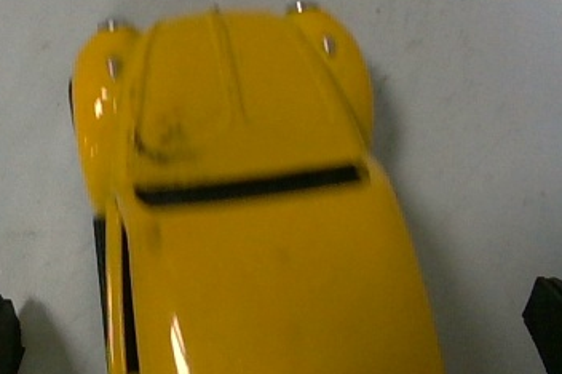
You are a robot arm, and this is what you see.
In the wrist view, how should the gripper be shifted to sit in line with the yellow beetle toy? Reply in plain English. To aim the arm at the yellow beetle toy, jog it 0 cm right and 2 cm up.
